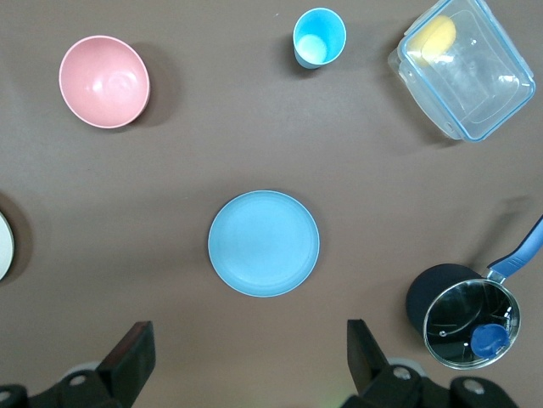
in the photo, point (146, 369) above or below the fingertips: Below.
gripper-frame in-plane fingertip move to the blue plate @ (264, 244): Left 0.1 in, down 2.5 in.
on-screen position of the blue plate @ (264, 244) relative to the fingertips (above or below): Above.
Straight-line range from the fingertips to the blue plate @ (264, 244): 17.4 in.
